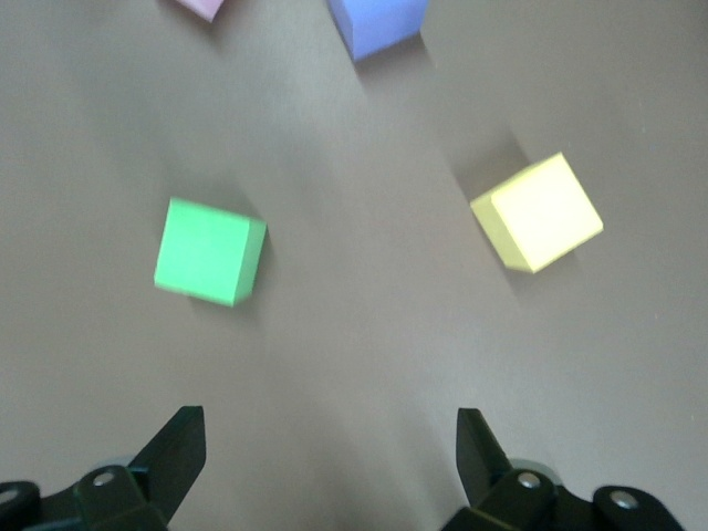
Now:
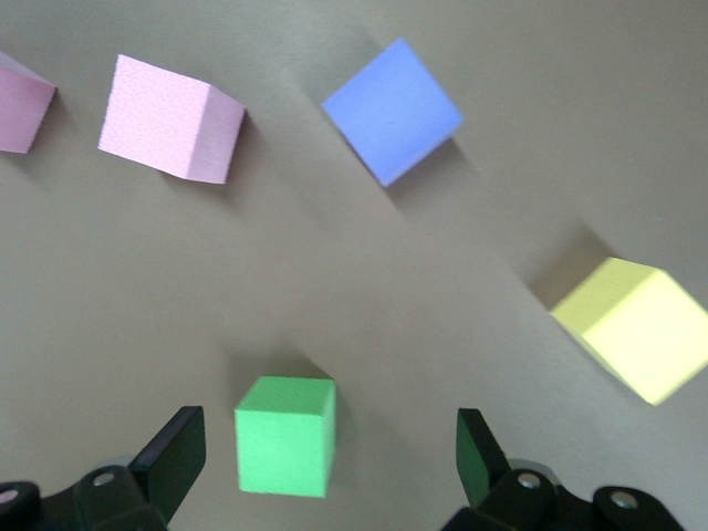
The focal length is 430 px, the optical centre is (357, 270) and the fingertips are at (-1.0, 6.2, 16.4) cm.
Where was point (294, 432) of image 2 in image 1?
[221, 235]
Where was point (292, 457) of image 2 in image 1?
[212, 260]
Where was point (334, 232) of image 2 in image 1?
[302, 92]
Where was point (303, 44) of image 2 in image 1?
out of view
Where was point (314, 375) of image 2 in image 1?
[248, 213]
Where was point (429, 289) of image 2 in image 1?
[371, 160]
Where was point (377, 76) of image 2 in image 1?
out of view
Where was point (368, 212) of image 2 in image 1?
[335, 80]
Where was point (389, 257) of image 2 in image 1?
[344, 124]
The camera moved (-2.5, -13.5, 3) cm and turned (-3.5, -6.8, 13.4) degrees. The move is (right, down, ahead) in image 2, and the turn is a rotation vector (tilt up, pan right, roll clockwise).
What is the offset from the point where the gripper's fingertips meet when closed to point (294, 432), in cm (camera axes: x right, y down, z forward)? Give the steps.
In image 1: (221, 235)
Lens distortion: small
Without the rotation = (221, 235) rotated by (3.5, 6.8, -13.4) degrees = (267, 236)
Shift in y = 236 - 432 = -196 px
Pixels from centre = 236 - 270 = -34 px
Depth = (focal length * move down - pixels from centre * move ahead) / shift = (430 * (-13.5) - (-34) * 3) / (-196) = (-5805 - (-102)) / (-196) = -5703 / (-196) = 29.1 cm
Right of the camera = (x - centre x) * depth / focal length = (294 - 357) * 29.1 / 430 = -4.3 cm
Down from the camera = (y - centre y) * depth / focal length = (432 - 270) * 29.1 / 430 = 11.0 cm
From the fingertips = (right, down, depth) - fingertips = (-4.3, 11.0, 29.1) - (-1.0, 6.2, 16.4) = (-3.3, 4.8, 12.7) cm
Is that point where the fingertips would close? no
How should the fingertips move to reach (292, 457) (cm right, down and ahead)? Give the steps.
In image 1: (212, 260)
Lens distortion: small
Without the rotation = (212, 260) rotated by (3.5, 6.8, -13.4) degrees = (265, 262)
Shift in y = 262 - 457 = -195 px
Pixels from centre = 262 - 270 = -8 px
Depth = (focal length * move down - pixels from centre * move ahead) / shift = (430 * (-13.5) - (-8) * 3) / (-195) = (-5805 - (-24)) / (-195) = -5781 / (-195) = 29.6 cm
Right of the camera = (x - centre x) * depth / focal length = (292 - 357) * 29.6 / 430 = -4.5 cm
Down from the camera = (y - centre y) * depth / focal length = (457 - 270) * 29.6 / 430 = 12.9 cm
From the fingertips = (right, down, depth) - fingertips = (-4.5, 12.9, 29.6) - (-1.0, 6.2, 16.4) = (-3.5, 6.7, 13.2) cm
Is that point where the fingertips would close? no
